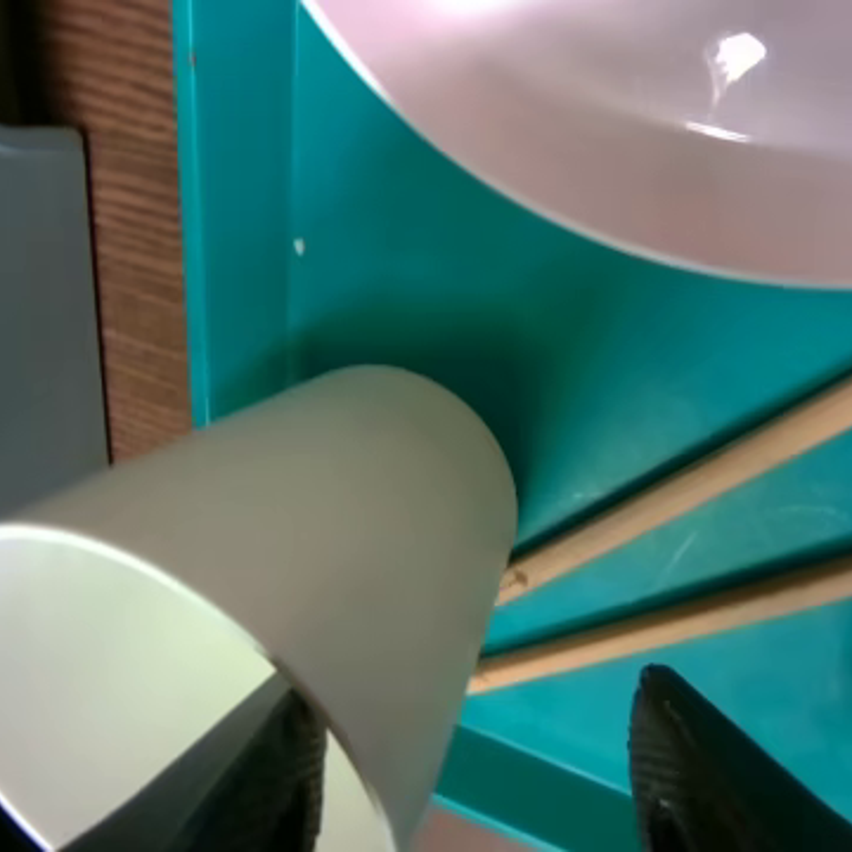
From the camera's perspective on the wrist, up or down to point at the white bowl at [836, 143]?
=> up
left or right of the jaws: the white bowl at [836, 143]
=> right
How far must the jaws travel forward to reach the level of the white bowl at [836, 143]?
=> 5.0cm
